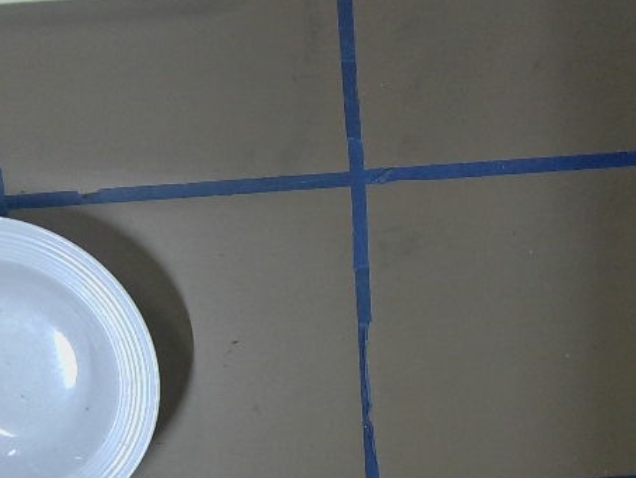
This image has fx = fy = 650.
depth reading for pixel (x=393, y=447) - 18.6 inches.
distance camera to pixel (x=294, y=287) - 18.0 inches.
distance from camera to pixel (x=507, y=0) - 16.8 inches.
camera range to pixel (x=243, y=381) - 18.4 inches.
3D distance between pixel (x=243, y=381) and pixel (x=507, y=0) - 12.5 inches.
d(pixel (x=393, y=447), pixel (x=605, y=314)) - 7.2 inches.
